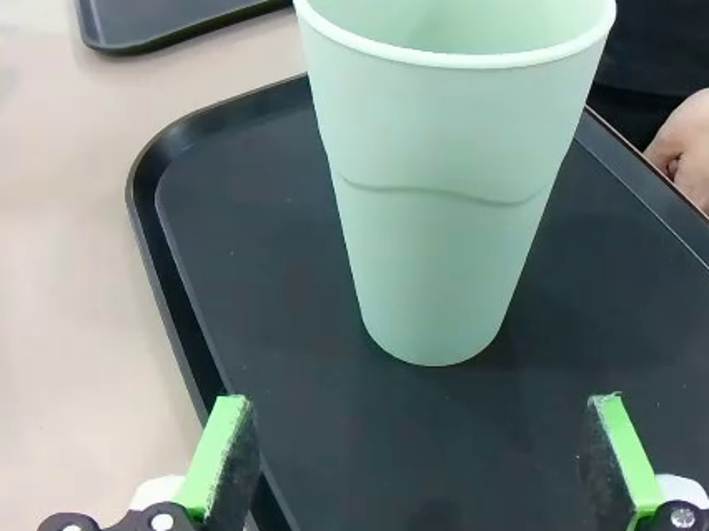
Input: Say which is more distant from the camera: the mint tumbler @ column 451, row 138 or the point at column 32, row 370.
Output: point at column 32, row 370
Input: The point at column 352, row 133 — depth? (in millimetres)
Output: 158
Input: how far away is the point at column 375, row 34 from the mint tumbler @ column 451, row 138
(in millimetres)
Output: 65
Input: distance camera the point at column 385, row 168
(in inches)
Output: 6.4
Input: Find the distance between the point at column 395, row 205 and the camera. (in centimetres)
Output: 17.3
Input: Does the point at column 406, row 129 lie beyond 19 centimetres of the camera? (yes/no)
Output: no
